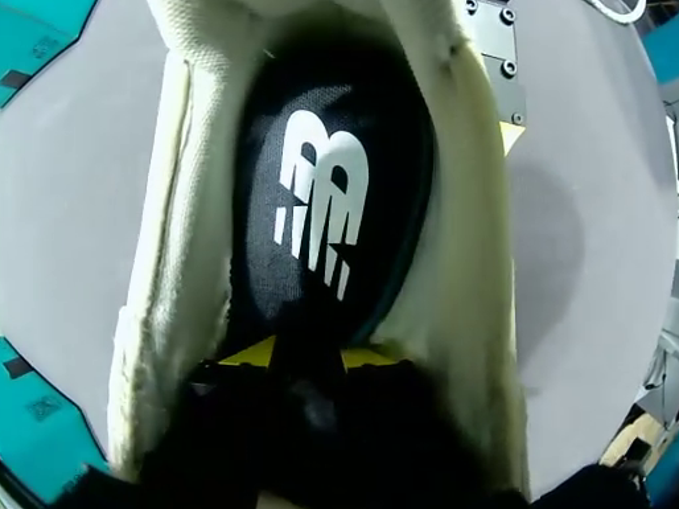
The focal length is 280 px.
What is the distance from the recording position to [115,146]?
13.1 cm

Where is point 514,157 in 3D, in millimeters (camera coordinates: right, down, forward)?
(93, -48, 119)

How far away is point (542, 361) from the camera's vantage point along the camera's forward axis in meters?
0.133

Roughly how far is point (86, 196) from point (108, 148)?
0.136 feet

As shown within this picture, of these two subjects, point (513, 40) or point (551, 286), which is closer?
point (513, 40)

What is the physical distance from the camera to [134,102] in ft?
0.416

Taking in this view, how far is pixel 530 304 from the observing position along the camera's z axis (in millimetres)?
129

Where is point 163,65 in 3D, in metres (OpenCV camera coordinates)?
(-0.112, -0.121, 0.122)

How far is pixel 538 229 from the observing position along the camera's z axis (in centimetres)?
12.3

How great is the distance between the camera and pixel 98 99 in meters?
0.127

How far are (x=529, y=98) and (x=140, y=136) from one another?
23.4 cm

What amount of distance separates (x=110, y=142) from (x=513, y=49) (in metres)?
0.226

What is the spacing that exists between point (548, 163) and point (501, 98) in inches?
3.50

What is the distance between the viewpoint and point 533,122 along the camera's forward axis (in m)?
0.115

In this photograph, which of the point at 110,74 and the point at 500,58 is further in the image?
the point at 110,74

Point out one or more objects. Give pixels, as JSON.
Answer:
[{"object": "dark insole", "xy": [329, 198]}]

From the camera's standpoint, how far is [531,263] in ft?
0.413

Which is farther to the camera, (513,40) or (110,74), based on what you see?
(110,74)
